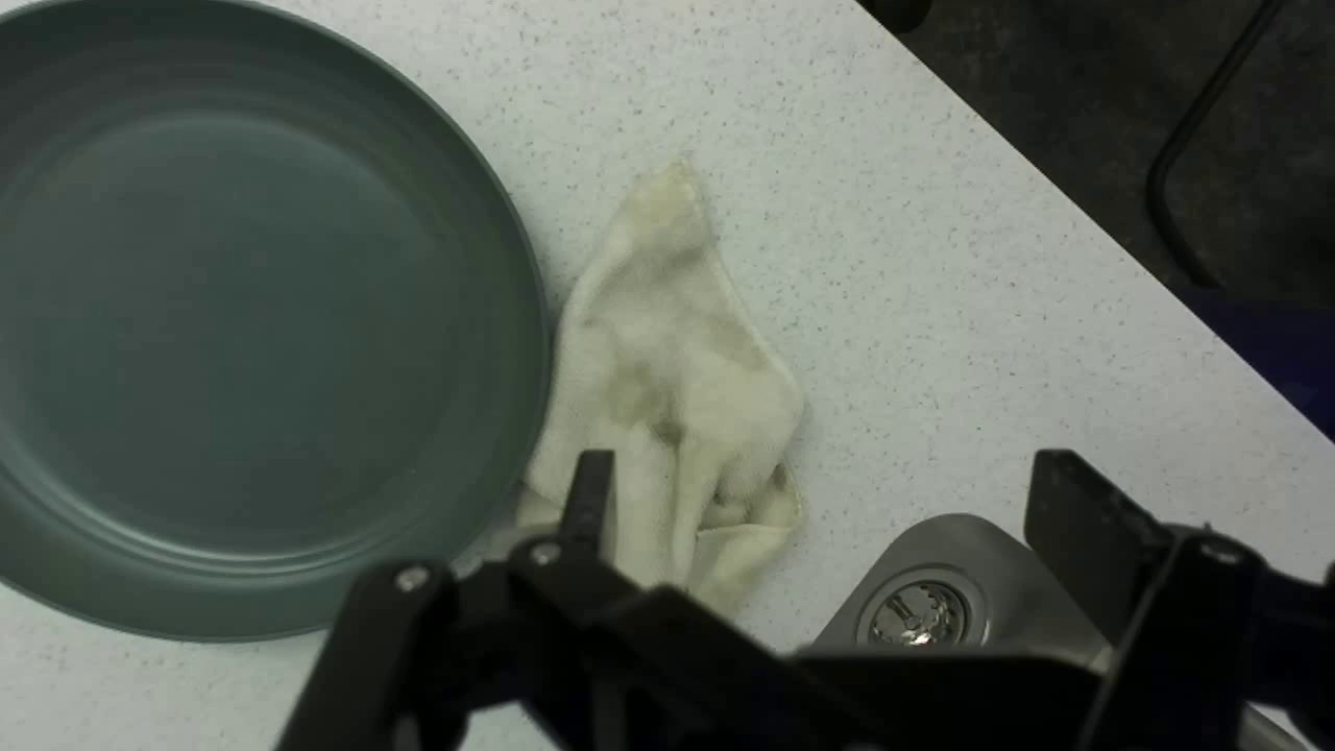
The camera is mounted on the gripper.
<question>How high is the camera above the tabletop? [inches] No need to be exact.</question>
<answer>14 in.</answer>
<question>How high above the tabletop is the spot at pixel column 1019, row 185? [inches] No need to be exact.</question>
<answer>0 in.</answer>
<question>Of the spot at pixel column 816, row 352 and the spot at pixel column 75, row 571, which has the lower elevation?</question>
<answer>The spot at pixel column 816, row 352.</answer>
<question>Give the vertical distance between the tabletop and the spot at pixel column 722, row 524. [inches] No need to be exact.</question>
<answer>1 in.</answer>
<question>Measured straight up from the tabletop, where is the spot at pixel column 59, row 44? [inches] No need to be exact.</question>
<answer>1 in.</answer>
